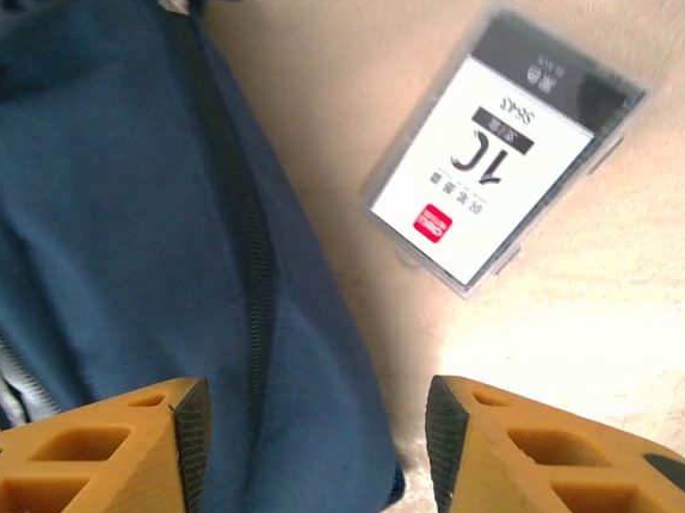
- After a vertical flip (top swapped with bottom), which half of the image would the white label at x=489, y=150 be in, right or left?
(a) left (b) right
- b
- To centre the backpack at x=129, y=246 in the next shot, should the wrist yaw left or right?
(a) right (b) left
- b
